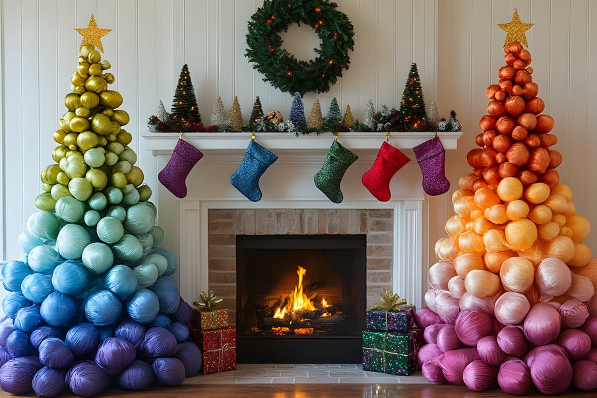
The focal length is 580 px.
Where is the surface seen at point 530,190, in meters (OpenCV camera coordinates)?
(1.05, -0.04, 2.60)

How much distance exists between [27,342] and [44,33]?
5.42ft

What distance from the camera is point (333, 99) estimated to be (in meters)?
2.85

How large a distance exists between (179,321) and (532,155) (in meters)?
1.84

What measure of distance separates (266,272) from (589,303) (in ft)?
5.29

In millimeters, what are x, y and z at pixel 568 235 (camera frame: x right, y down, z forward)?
(1245, 167, 2644)

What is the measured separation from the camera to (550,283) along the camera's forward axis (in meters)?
2.49

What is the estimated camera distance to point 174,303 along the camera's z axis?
2.71 metres

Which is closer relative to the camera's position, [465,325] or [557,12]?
[465,325]

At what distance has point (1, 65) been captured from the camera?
310 centimetres

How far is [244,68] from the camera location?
2990mm

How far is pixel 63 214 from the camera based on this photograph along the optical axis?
2.57 m

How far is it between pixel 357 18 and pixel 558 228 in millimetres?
1435

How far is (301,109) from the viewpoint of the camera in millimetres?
2848

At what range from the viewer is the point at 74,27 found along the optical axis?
311 cm

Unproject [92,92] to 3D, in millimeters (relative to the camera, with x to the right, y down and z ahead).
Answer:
(-949, -490, 2667)

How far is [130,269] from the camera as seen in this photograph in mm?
2544

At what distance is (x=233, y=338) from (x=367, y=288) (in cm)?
75

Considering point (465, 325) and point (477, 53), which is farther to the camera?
point (477, 53)

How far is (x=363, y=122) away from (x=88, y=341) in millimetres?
1630
